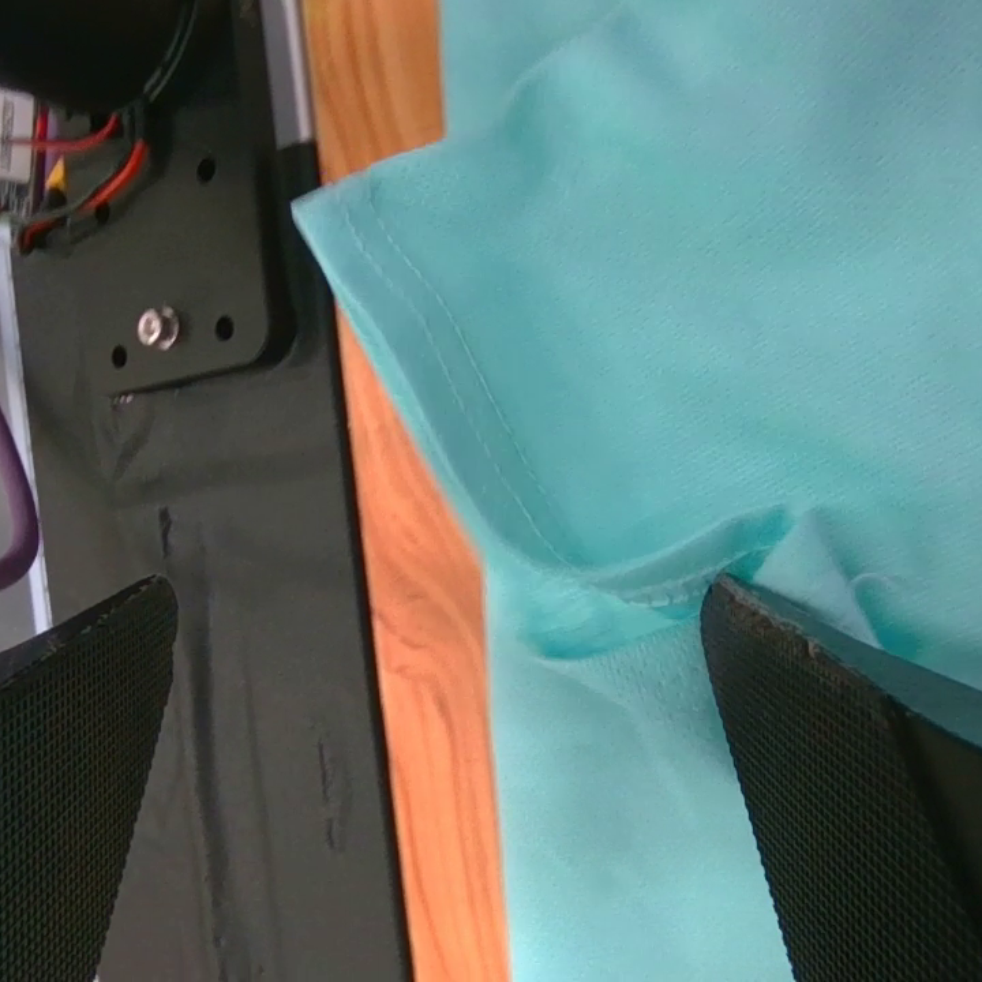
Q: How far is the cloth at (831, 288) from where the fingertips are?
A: About 83 millimetres from the cloth at (831, 288).
